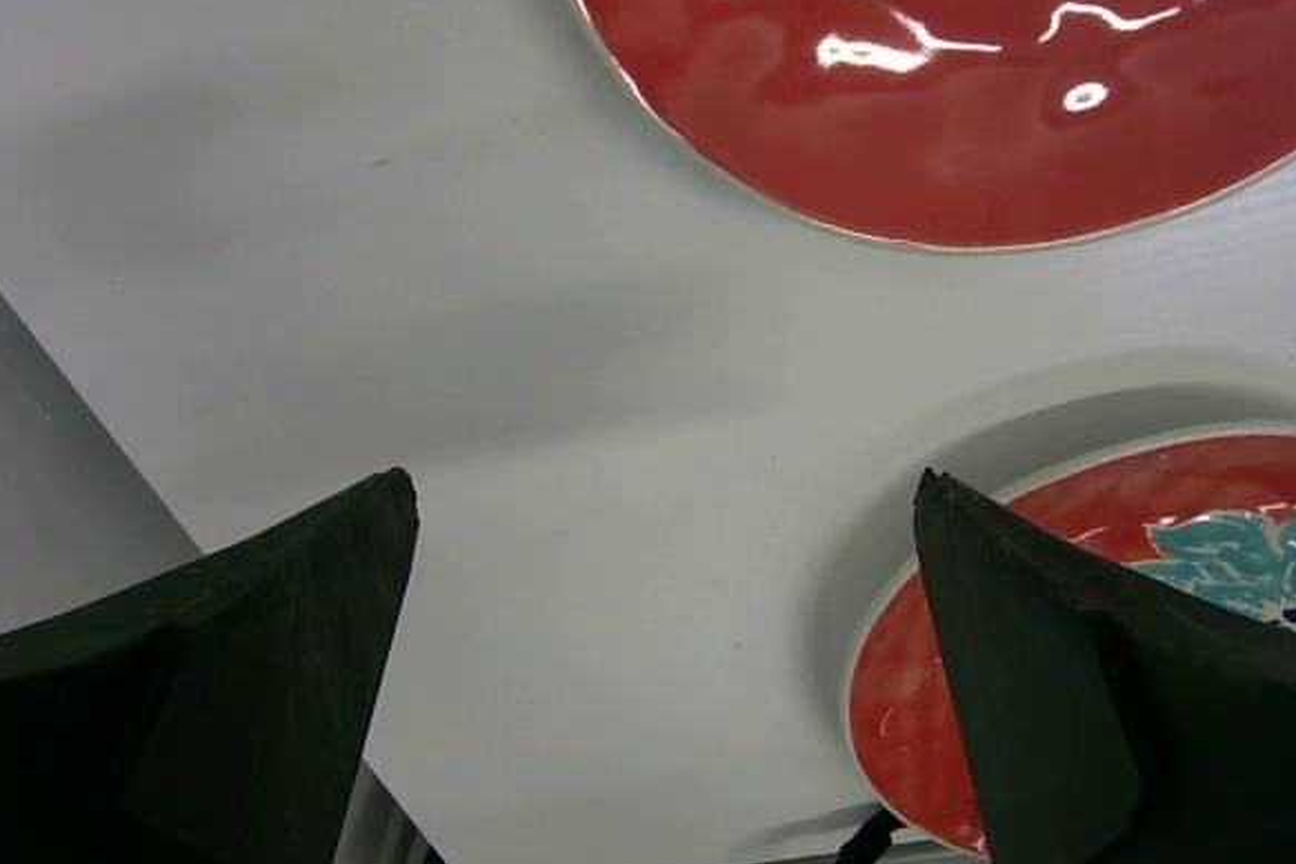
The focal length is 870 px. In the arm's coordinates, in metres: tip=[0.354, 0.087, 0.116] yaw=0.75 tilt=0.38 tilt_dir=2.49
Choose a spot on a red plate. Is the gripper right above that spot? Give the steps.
Red plate: at (1121, 41)
Where the gripper would land: (700, 269)
Offset right in the picture ≈ 0.097 m
Offset up in the picture ≈ 0.061 m
Picture right, in the arm's axes = (cos(yaw), sin(yaw)) = (cos(0.75), sin(0.75)) = (0.732, 0.682)
Picture up, in the arm's axes = (-sin(yaw), cos(yaw)) = (-0.682, 0.732)
Move = offset right × picture right + offset up × picture up = 0.097 × (0.732, 0.682) + 0.061 × (-0.682, 0.732) = (0.029, 0.111) m
New position = tip + move = (0.354, 0.087) + (0.029, 0.111) = (0.383, 0.198) m
Length of the move = √(0.029² + 0.111²) = 0.115 m
Lined up (within 0.02 m)? 0.115 ≥ 0.02, so no
